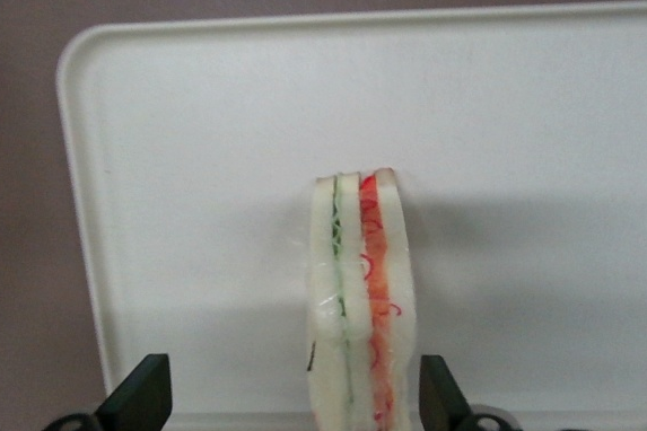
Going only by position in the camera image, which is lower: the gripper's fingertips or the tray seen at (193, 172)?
the gripper's fingertips

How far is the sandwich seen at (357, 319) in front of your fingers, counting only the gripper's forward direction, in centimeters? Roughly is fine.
4 cm

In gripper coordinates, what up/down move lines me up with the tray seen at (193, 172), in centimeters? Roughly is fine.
up: 7 cm

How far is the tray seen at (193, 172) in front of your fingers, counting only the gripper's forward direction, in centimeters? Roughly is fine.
11 cm

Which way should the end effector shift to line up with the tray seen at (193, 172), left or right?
left

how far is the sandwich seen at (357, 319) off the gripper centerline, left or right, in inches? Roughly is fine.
right: 1 in

